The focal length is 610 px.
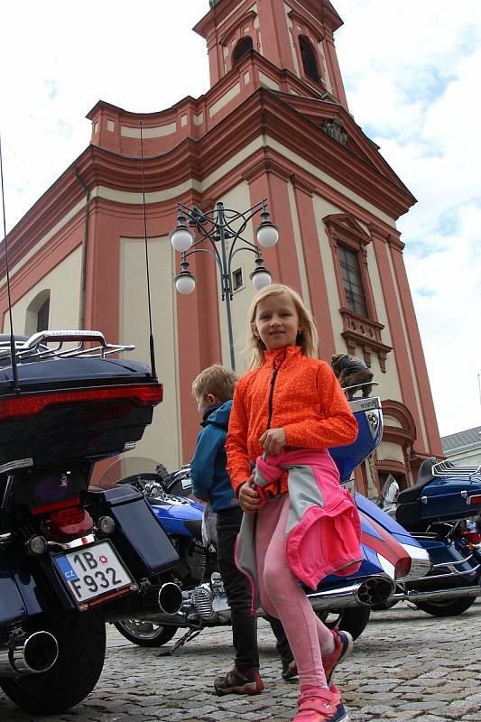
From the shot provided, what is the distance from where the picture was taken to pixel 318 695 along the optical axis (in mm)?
1709

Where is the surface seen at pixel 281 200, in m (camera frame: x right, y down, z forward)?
(0.96, -3.80, 14.48)

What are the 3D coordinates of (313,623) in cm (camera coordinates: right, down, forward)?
(22, 79, 185)

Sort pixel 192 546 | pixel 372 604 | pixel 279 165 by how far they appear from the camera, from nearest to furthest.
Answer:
pixel 372 604
pixel 192 546
pixel 279 165

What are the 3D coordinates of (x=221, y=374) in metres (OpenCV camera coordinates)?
(-0.10, 0.07, 3.15)

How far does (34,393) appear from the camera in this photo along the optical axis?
2.04m

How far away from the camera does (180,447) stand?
13.9m

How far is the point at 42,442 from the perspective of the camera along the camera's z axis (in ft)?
6.91

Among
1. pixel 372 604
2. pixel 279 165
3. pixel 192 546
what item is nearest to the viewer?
pixel 372 604

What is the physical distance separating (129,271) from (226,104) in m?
5.42

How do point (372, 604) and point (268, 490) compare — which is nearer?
point (268, 490)

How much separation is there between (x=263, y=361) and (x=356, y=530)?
0.73m

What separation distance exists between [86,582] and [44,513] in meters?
0.31

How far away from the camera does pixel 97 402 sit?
2170mm

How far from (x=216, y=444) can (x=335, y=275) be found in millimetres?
13285

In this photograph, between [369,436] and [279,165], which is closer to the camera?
[369,436]

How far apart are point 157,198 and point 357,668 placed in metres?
15.4

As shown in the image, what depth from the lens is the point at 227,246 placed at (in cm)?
1456

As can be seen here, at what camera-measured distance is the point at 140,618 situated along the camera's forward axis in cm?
255

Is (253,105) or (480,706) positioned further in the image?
(253,105)

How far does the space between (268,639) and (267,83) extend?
52.2 feet

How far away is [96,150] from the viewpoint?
16.2 metres

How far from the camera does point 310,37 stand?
70.2 ft
